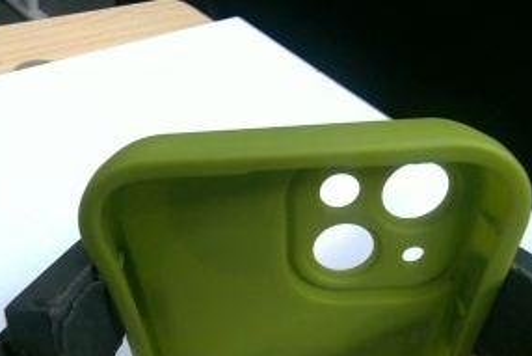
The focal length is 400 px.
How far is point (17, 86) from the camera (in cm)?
30.6
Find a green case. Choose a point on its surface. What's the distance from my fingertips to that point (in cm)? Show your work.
Where the fingertips would meet: at (291, 246), depth ≈ 11.2 cm
Green case: at (302, 347), depth ≈ 9.2 cm
Forward = object depth - fingertip depth = 9.2 - 11.2 = -2.0 cm
Right of the fingertips ≈ 0.1 cm
Down from the fingertips ≈ 2.2 cm
Total distance = sqrt(forward^2 + right^2 + down^2) = sqrt((-2.0)^2 + 0.1^2 + 2.2^2) = 3.0 cm
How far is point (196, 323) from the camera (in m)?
0.09
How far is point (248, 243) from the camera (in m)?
0.08
